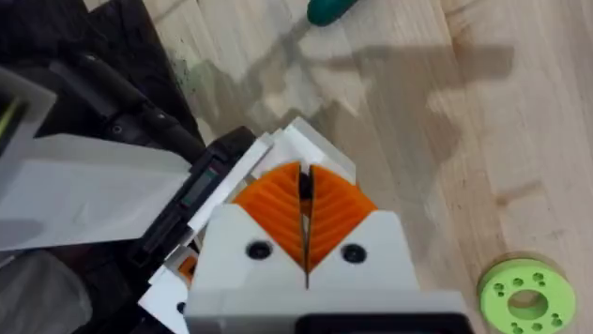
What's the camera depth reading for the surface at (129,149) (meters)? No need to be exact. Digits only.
0.18
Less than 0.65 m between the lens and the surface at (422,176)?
yes
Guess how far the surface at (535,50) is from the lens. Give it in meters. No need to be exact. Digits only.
0.31
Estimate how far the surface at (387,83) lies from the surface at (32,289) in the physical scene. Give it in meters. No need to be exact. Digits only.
1.18
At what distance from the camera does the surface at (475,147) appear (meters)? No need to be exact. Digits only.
0.34
